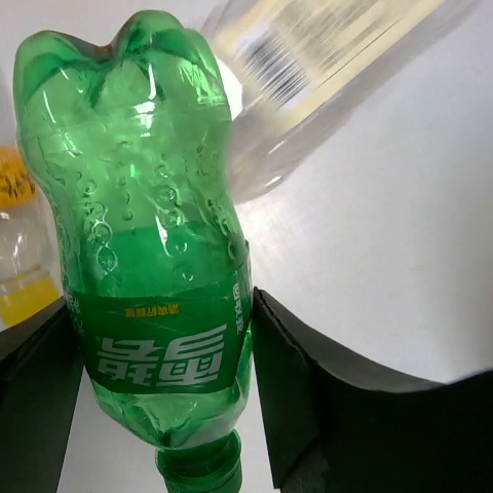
Operator: what's the side-to-side gap from the fingers to the green cap
Robot: 1.3 cm to the right
Operator: Give me the fingertip distance to the green bottle.
Robot: roughly 7.3 cm
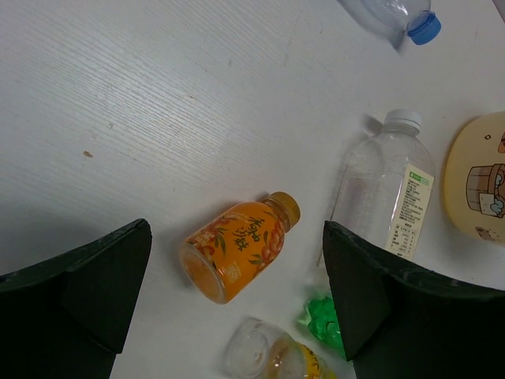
Operator: what's the side-to-side gap from the fingers to the orange bottle
Robot: 1.4 cm to the left
Operator: Give me the fingertip distance to the pale label.
Robot: roughly 25.8 cm
